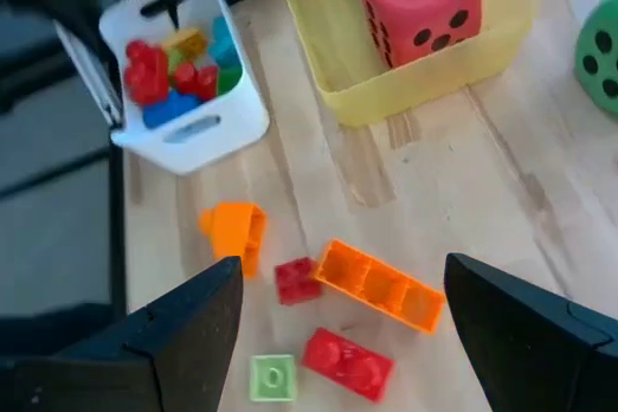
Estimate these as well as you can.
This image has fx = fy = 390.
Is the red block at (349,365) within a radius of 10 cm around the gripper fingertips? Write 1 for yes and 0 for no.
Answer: 0
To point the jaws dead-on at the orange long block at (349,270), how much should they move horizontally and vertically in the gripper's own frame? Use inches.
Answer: Shift 0.5 in to the right and 3.2 in down.
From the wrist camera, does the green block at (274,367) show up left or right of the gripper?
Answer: It's left for the green block at (274,367).
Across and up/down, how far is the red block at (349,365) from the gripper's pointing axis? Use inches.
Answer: Aligning the claw with the red block at (349,365) in the tool frame takes 0.5 in to the right and 5.5 in down.
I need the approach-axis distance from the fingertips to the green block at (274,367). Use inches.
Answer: 5.4 in from the fingertips.
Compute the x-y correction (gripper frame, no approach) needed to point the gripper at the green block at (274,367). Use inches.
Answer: The sideways and vertical offset from the gripper's axis to the green block at (274,367) is 1.7 in to the left and 6.2 in down.
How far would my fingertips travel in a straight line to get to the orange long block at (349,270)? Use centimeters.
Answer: That's about 17.0 cm.
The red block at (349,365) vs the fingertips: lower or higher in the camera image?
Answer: In the camera image, the red block at (349,365) appears lower than the fingertips.
